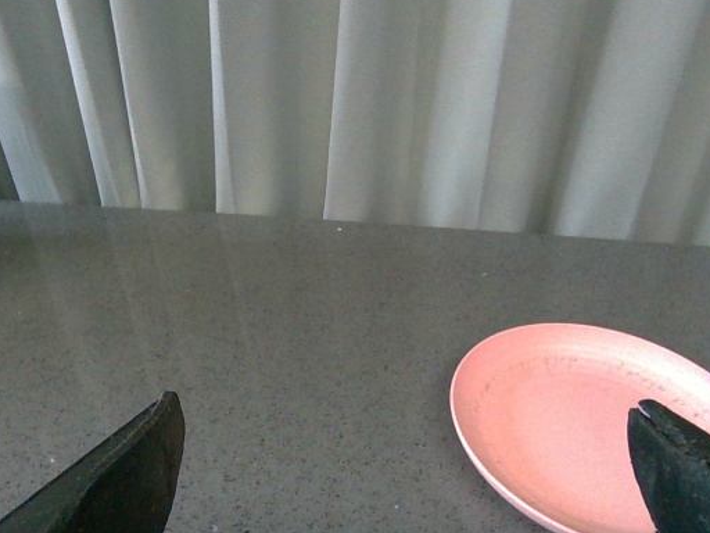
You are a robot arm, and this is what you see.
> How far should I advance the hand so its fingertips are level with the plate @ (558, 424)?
About 24.1 cm.
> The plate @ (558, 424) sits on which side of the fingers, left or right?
Right.
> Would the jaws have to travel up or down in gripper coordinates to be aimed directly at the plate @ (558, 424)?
Down.
